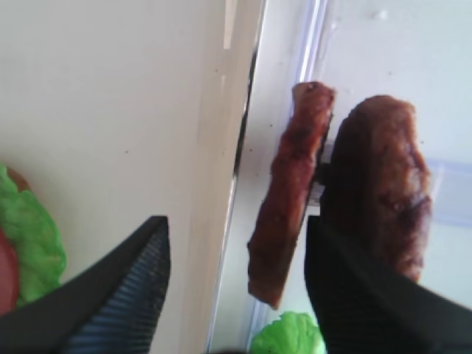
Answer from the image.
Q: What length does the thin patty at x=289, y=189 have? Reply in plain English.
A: About 7.7 cm, I think.
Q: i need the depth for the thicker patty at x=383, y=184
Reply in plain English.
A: I'd say 10.5 cm.
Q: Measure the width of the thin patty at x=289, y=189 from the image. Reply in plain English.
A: Approximately 1.2 cm.
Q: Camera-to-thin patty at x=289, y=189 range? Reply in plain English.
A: Around 10.7 cm.
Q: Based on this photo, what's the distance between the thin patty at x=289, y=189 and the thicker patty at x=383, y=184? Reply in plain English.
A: ~2.7 cm
